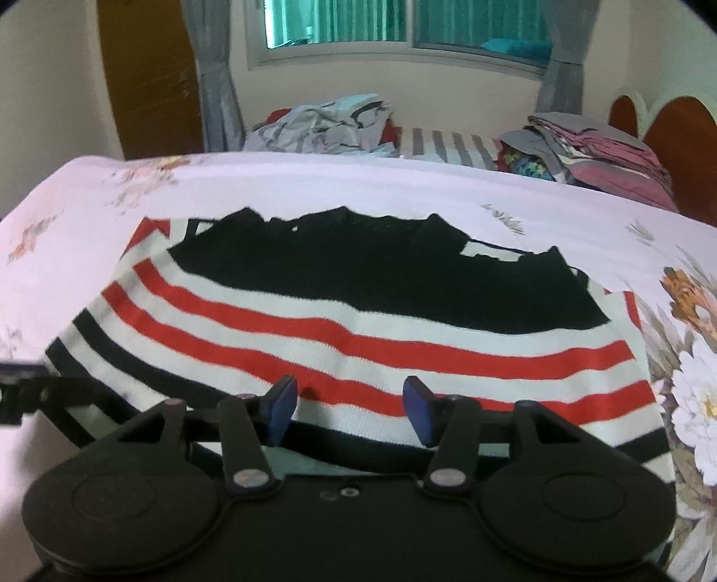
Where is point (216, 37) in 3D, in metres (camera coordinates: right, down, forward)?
(-0.706, -1.395, 1.192)

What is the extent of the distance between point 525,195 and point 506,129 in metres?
1.444

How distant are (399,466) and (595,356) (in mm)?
150

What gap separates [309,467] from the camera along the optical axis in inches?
5.77

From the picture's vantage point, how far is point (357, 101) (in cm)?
120.5

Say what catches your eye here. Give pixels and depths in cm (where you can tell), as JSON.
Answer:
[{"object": "red-brown headboard", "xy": [671, 121]}, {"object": "striped pillow", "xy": [443, 143], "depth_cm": 134.2}]

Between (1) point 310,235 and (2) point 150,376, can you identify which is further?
(1) point 310,235

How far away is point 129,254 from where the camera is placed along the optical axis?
0.270 meters

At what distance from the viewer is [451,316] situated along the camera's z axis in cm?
21.7

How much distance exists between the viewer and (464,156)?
4.018 ft

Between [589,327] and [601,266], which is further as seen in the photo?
[601,266]

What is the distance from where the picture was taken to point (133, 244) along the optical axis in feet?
0.906

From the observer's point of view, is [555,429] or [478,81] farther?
[478,81]

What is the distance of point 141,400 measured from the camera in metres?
0.173

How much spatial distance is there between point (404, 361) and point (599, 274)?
0.772 feet

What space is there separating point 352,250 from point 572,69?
5.793ft

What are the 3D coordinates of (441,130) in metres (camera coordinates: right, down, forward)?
(0.458, -0.901, 1.494)

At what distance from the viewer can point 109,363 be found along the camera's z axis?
0.192m
